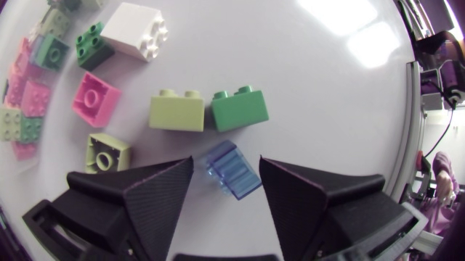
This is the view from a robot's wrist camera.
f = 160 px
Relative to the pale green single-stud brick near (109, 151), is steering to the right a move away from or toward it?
away from
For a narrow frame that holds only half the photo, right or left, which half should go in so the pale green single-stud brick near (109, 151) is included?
left
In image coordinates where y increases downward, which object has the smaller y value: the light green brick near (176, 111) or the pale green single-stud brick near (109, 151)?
the light green brick
